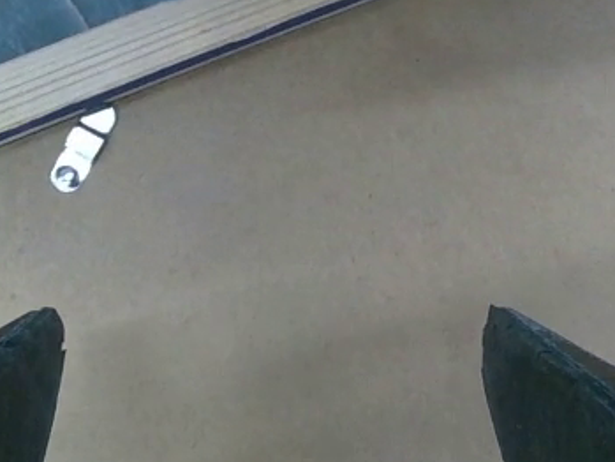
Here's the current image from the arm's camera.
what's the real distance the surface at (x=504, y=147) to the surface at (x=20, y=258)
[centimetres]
About 12.2 centimetres.

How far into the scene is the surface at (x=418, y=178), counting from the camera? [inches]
About 7.5 inches.

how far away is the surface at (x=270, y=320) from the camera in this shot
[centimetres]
About 18.5 centimetres.

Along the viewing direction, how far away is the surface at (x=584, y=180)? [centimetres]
About 19.5 centimetres.

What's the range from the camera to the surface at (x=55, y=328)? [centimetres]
About 14.5 centimetres.

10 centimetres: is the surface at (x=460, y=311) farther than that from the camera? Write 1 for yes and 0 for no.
1

